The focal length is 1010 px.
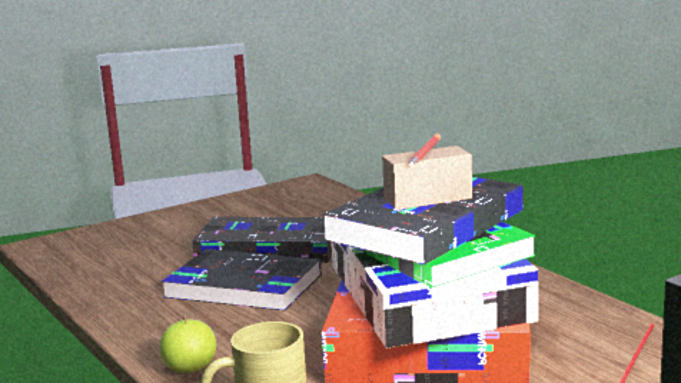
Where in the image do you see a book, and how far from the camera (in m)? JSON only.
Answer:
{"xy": [422, 223], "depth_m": 1.091}

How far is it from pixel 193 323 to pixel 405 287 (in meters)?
0.283

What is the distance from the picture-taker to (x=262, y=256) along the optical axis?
1495mm

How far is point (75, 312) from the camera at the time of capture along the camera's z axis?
55.42 inches

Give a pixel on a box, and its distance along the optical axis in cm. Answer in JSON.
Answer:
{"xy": [266, 236], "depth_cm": 154.6}

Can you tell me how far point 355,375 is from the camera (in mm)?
1138

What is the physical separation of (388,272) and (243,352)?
0.186 metres

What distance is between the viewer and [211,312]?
4.525 ft

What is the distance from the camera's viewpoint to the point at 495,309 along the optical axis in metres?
1.095

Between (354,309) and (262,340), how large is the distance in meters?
0.133

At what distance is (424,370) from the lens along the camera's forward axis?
1125 millimetres

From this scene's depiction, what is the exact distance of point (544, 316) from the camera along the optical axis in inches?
51.11

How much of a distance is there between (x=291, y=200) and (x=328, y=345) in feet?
2.302

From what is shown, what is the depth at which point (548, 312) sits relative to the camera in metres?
1.310

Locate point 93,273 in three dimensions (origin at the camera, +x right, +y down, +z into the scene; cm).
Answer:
(-36.1, 12.1, 153.7)

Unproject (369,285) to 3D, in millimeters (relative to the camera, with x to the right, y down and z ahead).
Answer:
(32, 103, 1114)
